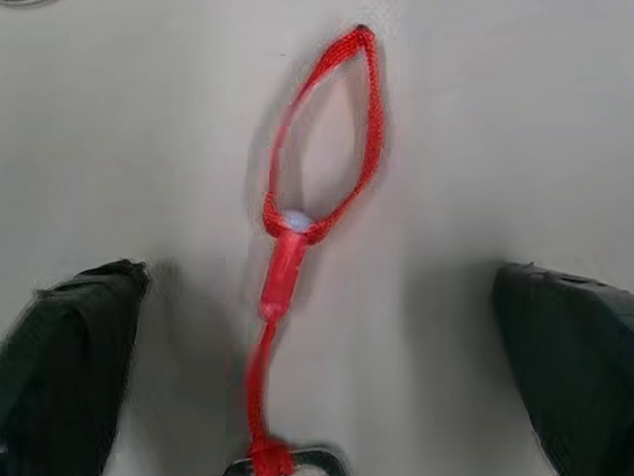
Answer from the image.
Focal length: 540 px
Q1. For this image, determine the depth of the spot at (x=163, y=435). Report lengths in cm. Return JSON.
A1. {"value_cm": 9.3}

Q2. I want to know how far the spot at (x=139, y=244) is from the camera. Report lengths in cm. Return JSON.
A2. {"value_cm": 10.7}

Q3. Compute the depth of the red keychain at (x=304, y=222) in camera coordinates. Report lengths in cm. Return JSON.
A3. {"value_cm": 10.1}

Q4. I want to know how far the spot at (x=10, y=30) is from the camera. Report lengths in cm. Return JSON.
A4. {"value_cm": 12.7}

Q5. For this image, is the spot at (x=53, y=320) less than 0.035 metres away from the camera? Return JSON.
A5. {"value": false}

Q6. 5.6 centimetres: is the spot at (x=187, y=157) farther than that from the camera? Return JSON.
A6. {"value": true}

